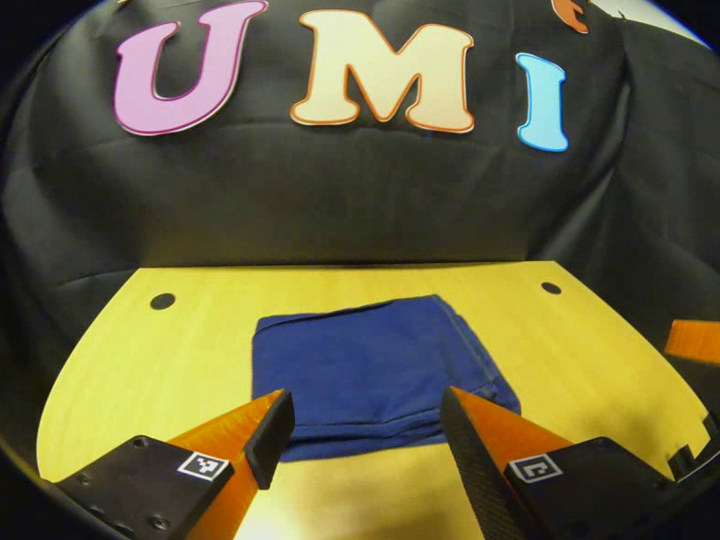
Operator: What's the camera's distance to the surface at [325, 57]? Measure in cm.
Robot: 35.2 cm or so.
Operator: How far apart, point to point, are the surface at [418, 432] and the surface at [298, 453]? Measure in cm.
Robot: About 13.9 cm apart.
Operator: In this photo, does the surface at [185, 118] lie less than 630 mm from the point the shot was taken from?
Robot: yes
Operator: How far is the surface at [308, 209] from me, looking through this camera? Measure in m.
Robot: Looks like 0.517 m.
